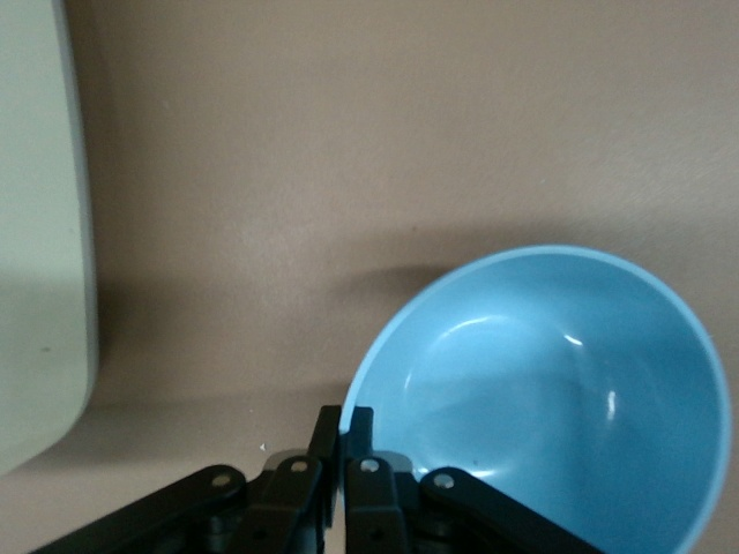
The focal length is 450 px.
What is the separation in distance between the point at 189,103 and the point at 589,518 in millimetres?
241

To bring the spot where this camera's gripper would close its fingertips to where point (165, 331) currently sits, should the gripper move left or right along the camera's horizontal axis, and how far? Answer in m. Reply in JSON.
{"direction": "left", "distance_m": 0.086}

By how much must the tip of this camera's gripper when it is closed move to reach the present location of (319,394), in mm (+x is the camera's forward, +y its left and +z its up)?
(44, 15, 10)

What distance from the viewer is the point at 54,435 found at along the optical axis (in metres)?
0.167

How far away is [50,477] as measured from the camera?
8.47 inches

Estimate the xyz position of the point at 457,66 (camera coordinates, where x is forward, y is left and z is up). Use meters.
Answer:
(0.195, -0.037, 0.095)

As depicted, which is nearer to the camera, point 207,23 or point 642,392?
point 642,392

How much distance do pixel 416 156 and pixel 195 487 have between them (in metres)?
0.152

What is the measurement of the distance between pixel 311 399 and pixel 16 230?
0.426ft

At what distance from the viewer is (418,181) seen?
0.653 feet

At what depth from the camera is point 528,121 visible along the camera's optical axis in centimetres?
19.6

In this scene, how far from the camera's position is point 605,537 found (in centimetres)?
16.6

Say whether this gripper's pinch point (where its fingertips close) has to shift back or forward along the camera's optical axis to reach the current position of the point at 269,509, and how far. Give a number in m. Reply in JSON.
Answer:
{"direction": "back", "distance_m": 0.068}

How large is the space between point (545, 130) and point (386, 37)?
0.266 ft

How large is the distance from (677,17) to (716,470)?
183 mm

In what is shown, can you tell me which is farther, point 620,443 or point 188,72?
point 188,72

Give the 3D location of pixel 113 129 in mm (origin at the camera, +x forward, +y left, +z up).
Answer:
(201, 117, 69)

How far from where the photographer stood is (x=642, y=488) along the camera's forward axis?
0.167 m

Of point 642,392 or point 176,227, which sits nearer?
point 642,392

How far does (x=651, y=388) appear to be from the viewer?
171 mm

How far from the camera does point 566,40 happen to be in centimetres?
19.3

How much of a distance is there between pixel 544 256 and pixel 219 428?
0.163 m

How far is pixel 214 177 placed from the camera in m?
0.202

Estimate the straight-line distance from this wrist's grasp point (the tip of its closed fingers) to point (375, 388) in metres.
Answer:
0.027

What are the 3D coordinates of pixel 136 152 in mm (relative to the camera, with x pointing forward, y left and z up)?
(201, 107, 58)
